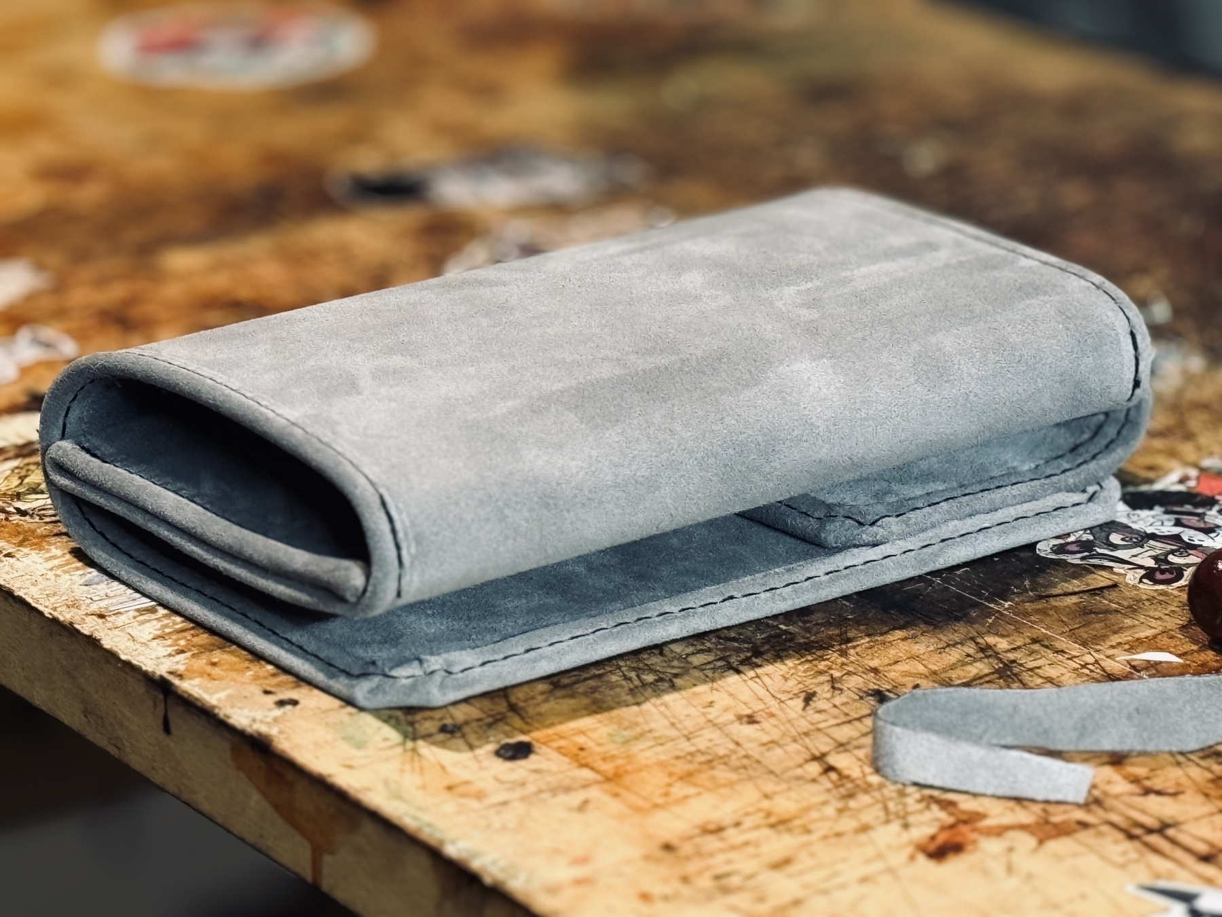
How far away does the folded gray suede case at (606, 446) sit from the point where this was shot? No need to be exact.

In camera coordinates, the folded gray suede case at (606, 446) has a depth of 46 cm.

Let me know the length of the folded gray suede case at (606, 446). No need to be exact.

The longest side of the folded gray suede case at (606, 446) is approximately 20 cm.

